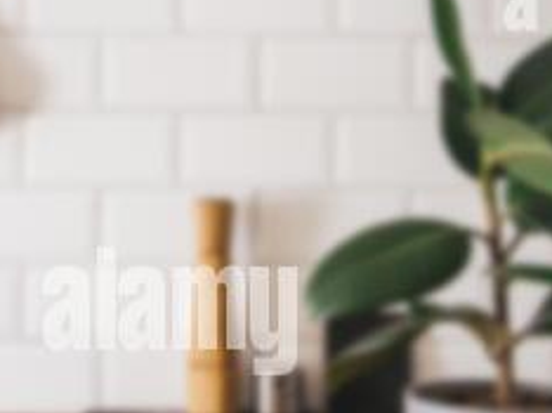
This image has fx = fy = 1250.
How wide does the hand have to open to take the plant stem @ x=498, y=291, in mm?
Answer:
approximately 12mm
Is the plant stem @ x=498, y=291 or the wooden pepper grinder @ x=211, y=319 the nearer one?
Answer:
the plant stem
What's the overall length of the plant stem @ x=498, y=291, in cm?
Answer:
approximately 17.4cm
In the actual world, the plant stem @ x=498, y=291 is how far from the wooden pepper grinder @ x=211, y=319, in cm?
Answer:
approximately 51.8cm
